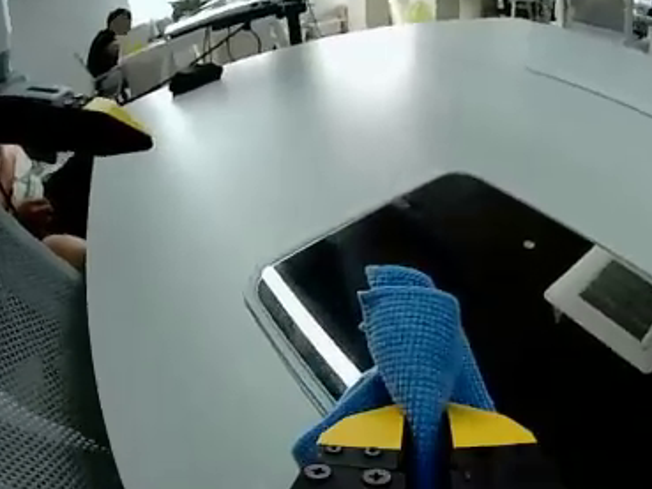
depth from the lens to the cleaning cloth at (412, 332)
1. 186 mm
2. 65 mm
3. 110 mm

3.

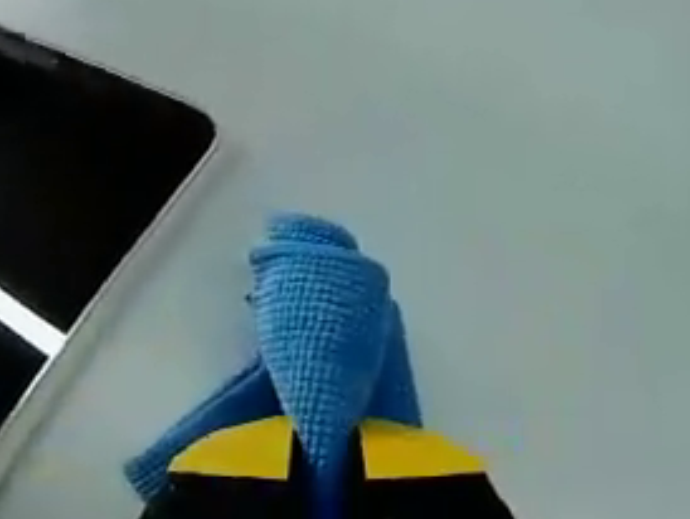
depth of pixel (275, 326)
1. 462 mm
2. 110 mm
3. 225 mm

2.

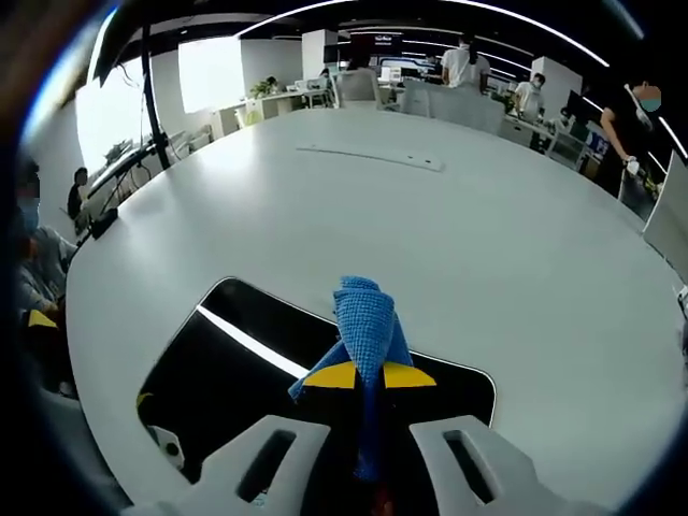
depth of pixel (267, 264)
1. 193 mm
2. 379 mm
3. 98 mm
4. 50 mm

1.

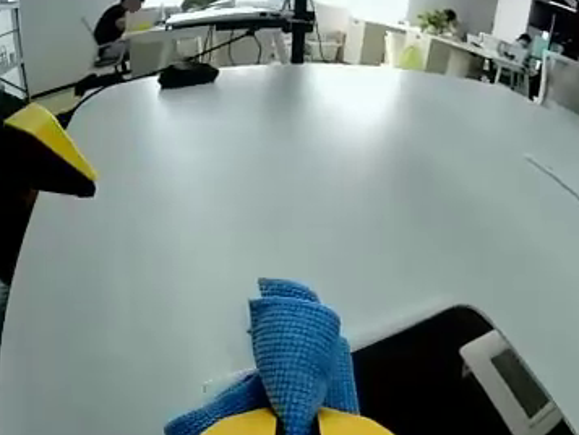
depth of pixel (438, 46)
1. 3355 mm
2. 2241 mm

1.

